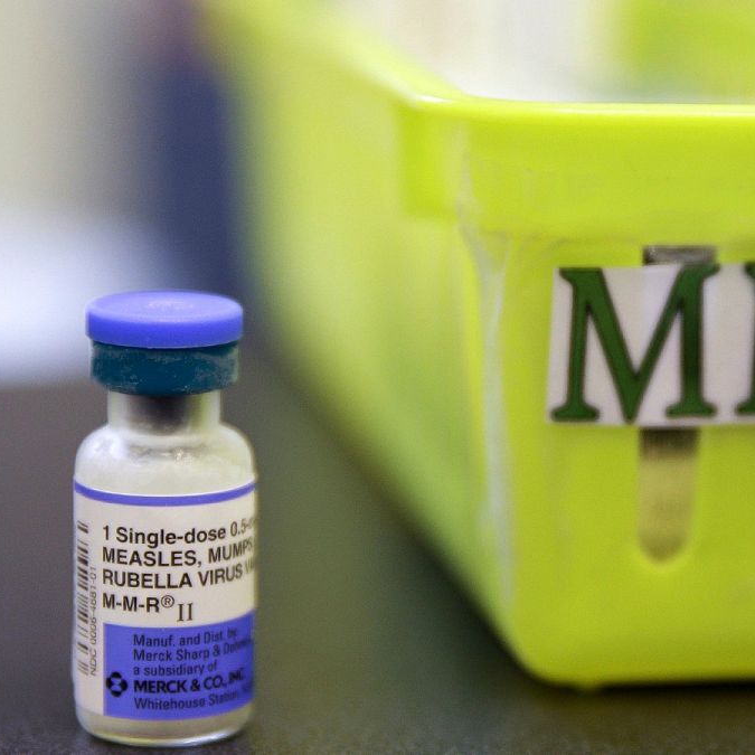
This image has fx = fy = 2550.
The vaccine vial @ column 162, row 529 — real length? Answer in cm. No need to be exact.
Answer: About 4 centimetres.
